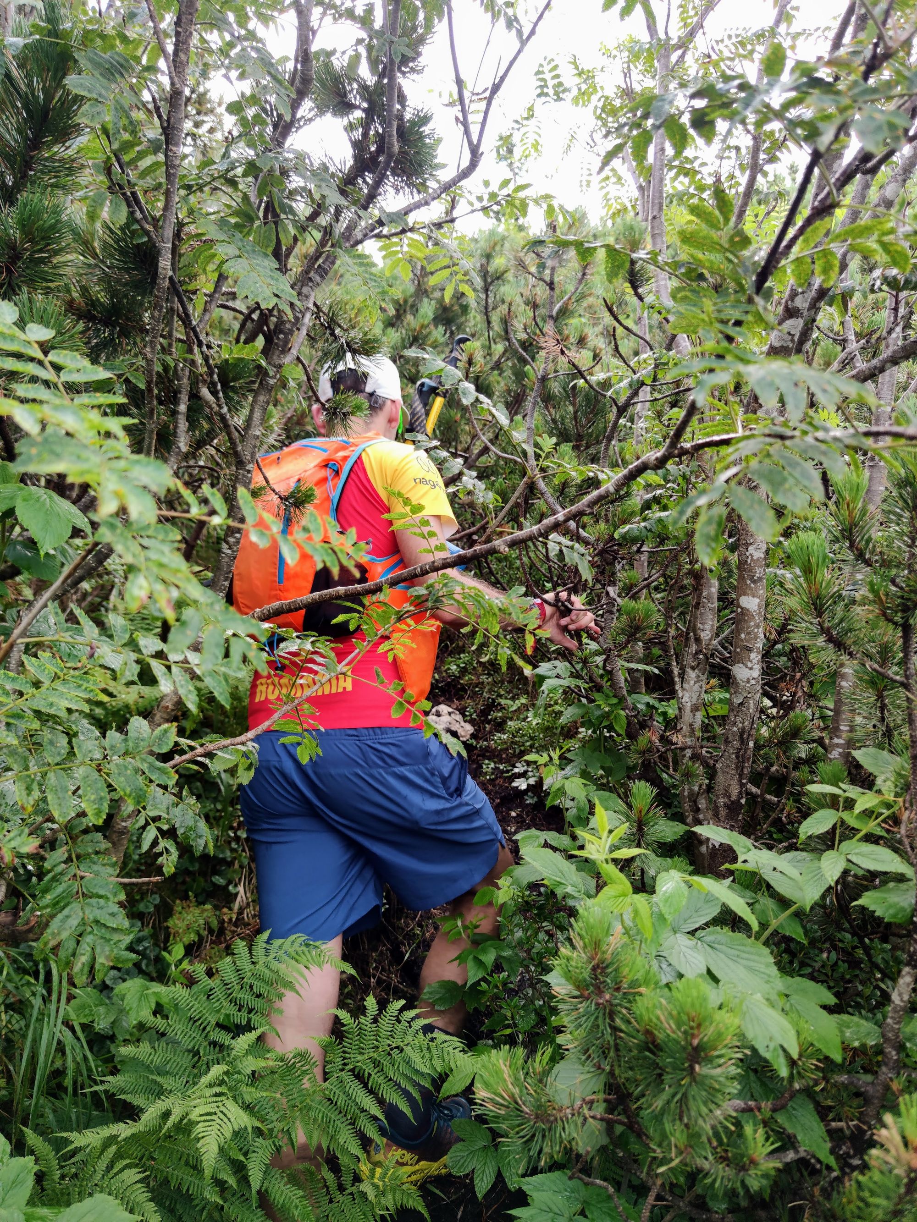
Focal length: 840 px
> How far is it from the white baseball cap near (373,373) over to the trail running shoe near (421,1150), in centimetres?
177.0 centimetres.
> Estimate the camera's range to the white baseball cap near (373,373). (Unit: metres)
1.945 metres.
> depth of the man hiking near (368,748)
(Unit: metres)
1.803 metres.
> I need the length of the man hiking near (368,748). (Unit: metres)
1.722 metres.
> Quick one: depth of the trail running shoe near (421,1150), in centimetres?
188.3 centimetres.
